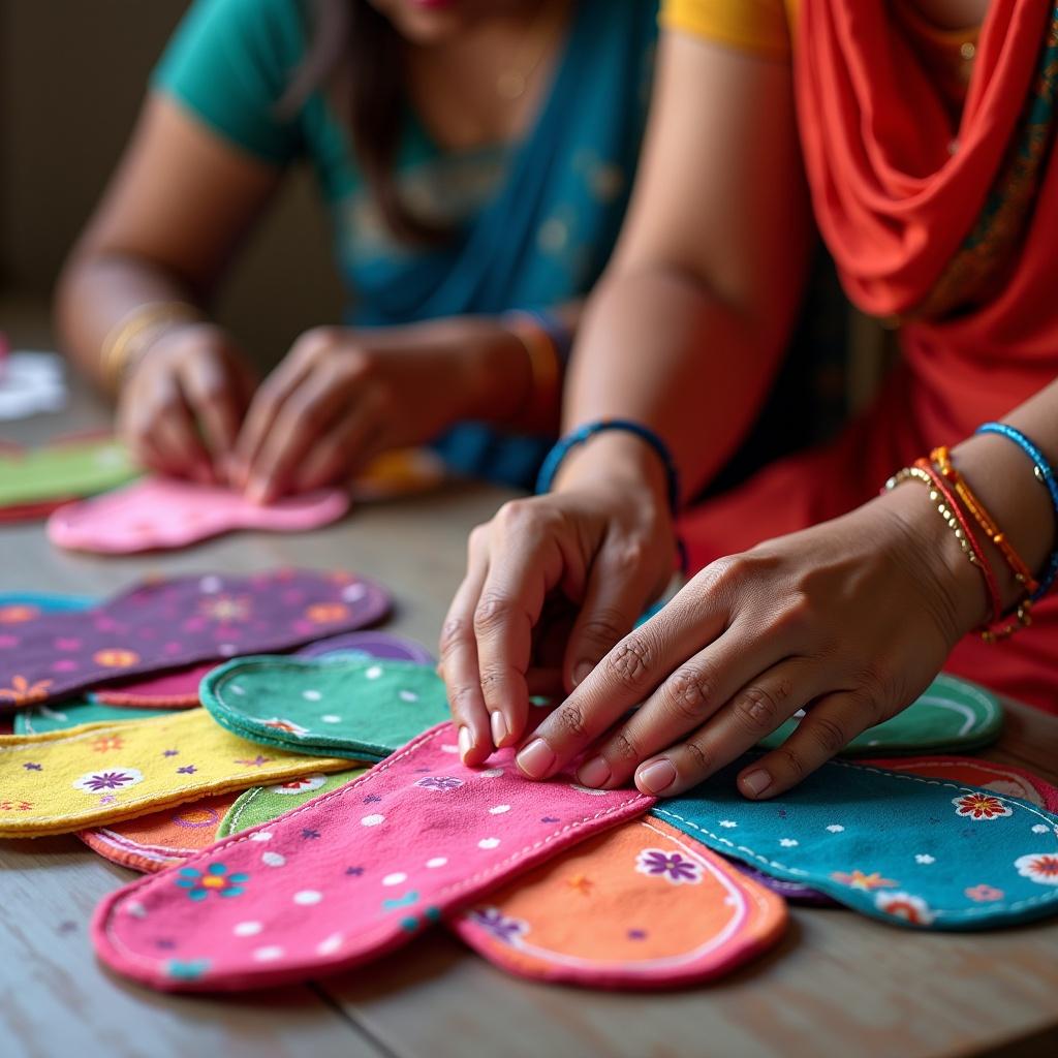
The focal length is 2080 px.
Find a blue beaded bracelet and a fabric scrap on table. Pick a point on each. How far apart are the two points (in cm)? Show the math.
Blue beaded bracelet: pixel (600, 429), depth ≈ 91.2 cm
Fabric scrap on table: pixel (346, 872), depth ≈ 67.3 cm
Difference in the image plane ≈ 18.0 cm
Depth difference = 91.2 - 67.3 = 23.9 cm
Straight-line distance = √(difference in the image plane² + depth difference²) = √(18.0² + 23.9²) = 29.9 cm
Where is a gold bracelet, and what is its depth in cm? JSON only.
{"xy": [138, 336], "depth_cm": 125.7}
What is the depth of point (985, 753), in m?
0.76
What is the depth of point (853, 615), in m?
0.74
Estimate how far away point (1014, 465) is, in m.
0.78
